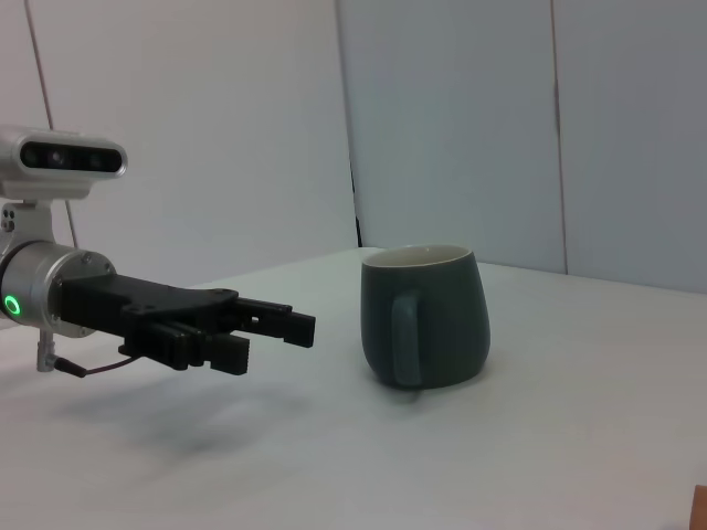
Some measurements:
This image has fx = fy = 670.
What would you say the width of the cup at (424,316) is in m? 0.09
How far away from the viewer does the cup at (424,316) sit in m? 0.46
